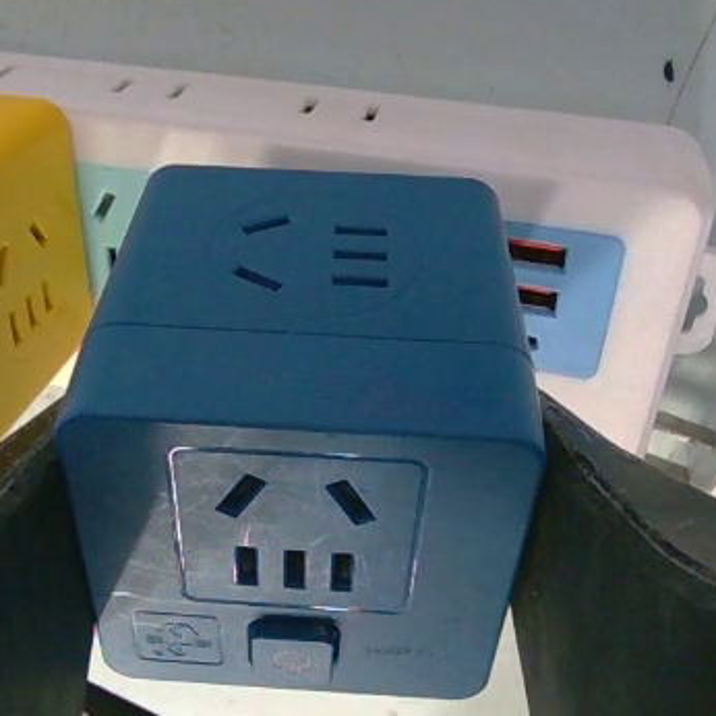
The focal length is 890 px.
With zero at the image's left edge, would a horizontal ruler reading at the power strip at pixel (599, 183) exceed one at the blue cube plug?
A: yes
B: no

A

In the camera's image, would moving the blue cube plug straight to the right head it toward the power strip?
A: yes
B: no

A

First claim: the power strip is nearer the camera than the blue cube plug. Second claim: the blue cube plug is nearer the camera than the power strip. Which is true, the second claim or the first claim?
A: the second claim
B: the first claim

A

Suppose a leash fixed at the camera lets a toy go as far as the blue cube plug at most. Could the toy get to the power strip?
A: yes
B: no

B

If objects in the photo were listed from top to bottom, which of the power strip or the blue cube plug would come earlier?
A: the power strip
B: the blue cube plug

A

